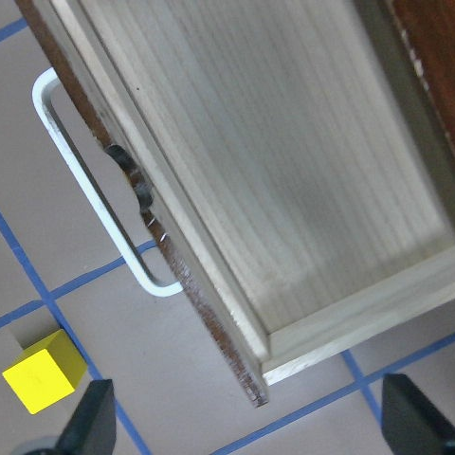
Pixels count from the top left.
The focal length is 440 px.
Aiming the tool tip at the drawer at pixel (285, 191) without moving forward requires 4.0 centimeters right and 6.8 centimeters up.
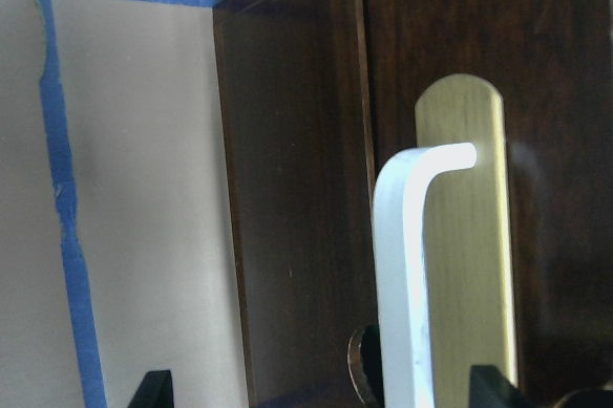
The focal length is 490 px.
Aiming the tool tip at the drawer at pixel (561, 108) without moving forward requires 6.1 centimeters right and 8.6 centimeters up.
